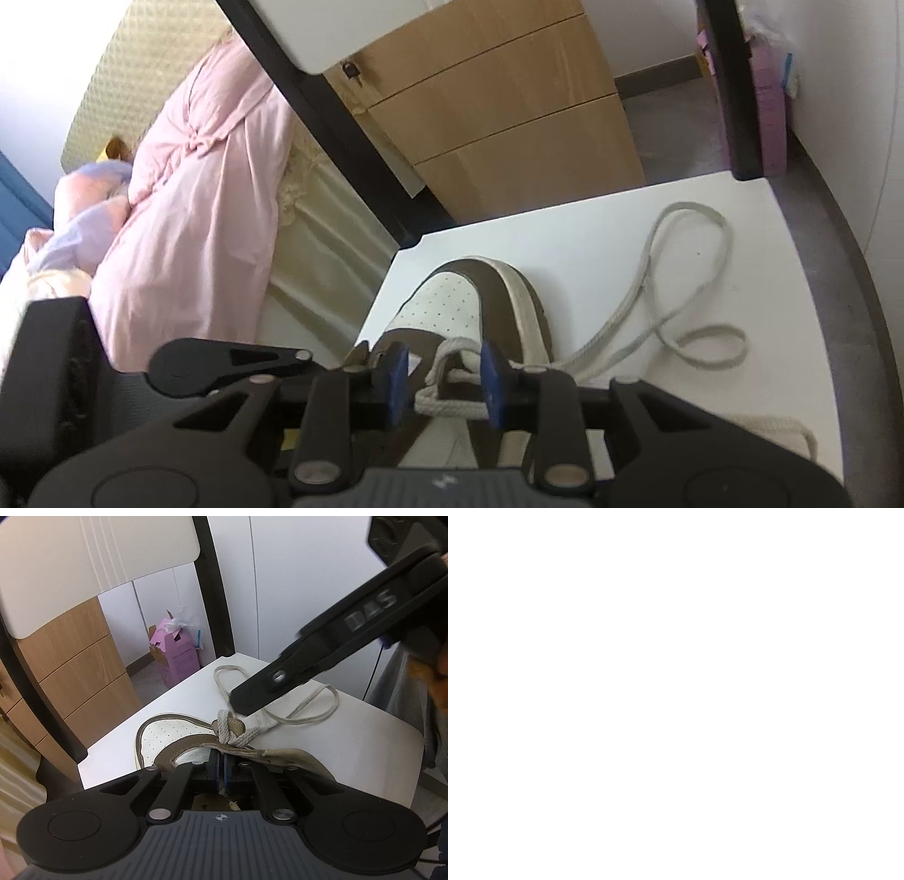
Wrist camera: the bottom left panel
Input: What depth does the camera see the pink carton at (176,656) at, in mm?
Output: Looks like 795mm.
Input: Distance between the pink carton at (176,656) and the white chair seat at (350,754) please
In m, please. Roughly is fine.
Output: I'd say 0.71m.
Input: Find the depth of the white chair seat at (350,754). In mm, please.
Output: 204mm from the camera.
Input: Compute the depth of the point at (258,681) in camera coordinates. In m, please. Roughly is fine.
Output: That's 0.11m.
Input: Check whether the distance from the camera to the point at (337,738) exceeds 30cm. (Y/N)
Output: N
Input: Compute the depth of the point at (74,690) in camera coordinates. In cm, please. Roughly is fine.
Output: Depth: 51cm.
